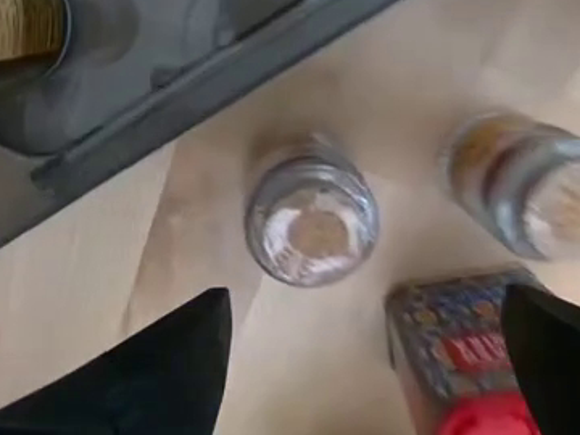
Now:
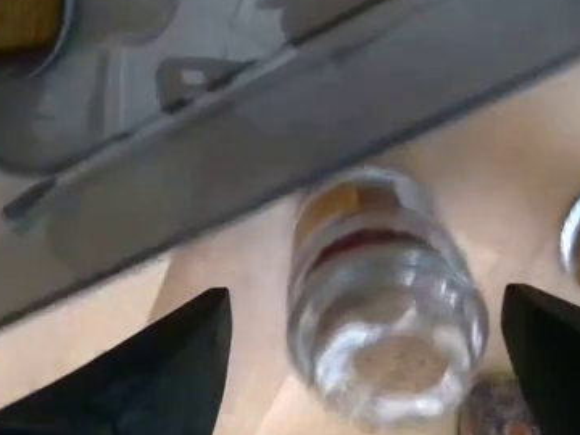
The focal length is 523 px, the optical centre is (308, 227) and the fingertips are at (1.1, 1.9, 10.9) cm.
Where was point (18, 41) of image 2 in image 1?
[41, 49]
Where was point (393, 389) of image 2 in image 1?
[317, 252]
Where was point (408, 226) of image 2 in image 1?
[319, 153]
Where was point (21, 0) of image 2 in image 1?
[42, 20]
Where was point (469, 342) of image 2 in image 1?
[364, 219]
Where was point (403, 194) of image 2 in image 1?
[316, 136]
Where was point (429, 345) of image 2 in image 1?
[336, 219]
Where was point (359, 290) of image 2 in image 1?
[288, 189]
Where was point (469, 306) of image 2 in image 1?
[363, 198]
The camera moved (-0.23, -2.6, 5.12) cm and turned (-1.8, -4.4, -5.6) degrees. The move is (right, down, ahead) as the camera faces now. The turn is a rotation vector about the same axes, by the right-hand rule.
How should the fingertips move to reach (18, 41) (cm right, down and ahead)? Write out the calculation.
In image 1: (41, 49)
Lens distortion: small
Without the rotation = (41, 49) rotated by (1.8, 4.4, 5.6) degrees = (106, 14)
Disparity in x = 106 − 18 = 88 px
Pixels from centre = 106 − 308 = -202 px
Depth = (focal length × move right − pixels from centre × move ahead) / disparity = (523 × (-0.23) − (-202) × 5.12) / 88 = (-120.29 − (-1034.24)) / 88 = 913.95 / 88 = 10.4 cm
Right of the camera = (x − centre x) × depth / focal length = (18 − 308) × 10.4 / 523 = -5.8 cm
Down from the camera = (y − centre y) × depth / focal length = (41 − 227) × 10.4 / 523 = -3.7 cm
From the fingertips = (right, down, depth) − fingertips = (-5.8, -3.7, 10.4) − (1.1, 1.9, 10.9) = (-6.9, -5.6, -0.5) cm
Would the fingertips close on that exact spot? no
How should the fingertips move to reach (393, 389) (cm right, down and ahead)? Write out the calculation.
In image 1: (317, 252)
Lens distortion: small
Without the rotation = (317, 252) rotated by (1.8, 4.4, 5.6) degrees = (356, 238)
Disparity in y = 238 − 389 = -151 px
Pixels from centre = 238 − 227 = 11 px
Depth = (focal length × move down − pixels from centre × move ahead) / disparity = (523 × (-2.6) − 11 × 5.12) / (-151) = (-1359.8 − 56.32) / (-151) = -1416.12 / (-151) = 9.4 cm
Right of the camera = (x − centre x) × depth / focal length = (393 − 308) × 9.4 / 523 = 1.5 cm
Down from the camera = (y − centre y) × depth / focal length = (389 − 227) × 9.4 / 523 = 2.9 cm
From the fingertips = (right, down, depth) − fingertips = (1.5, 2.9, 9.4) − (1.1, 1.9, 10.9) = (0.4, 1.0, -1.5) cm
Would the fingertips close on that exact spot? yes
